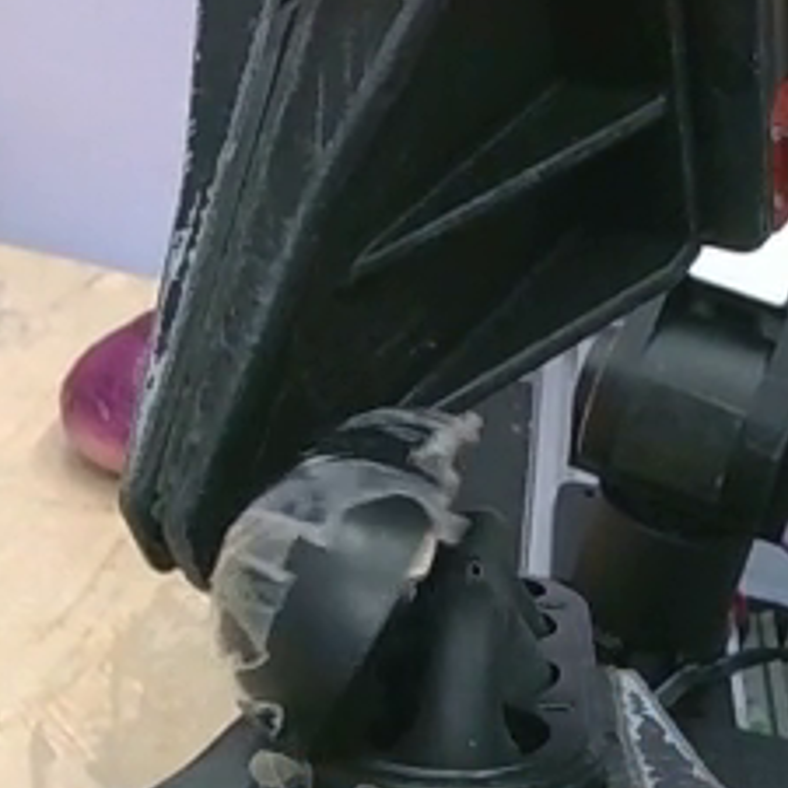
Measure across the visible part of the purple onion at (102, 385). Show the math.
True size ≈ 5.3 cm
Edges: (85, 460), (115, 331)
Apparent size = √((115 - 85)² + (460 - 331)²) = 132 px
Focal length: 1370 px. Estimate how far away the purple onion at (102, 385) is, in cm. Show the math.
Distance = focal length × true size / apparent size = 1370 × 5.3 / 132 = 55.0 cm
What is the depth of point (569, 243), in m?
0.181
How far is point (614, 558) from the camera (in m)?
0.495
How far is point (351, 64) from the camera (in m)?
0.139
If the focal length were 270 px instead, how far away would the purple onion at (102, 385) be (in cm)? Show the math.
Distance = focal length × true size / apparent size = 270 × 5.3 / 132 = 10.8 cm
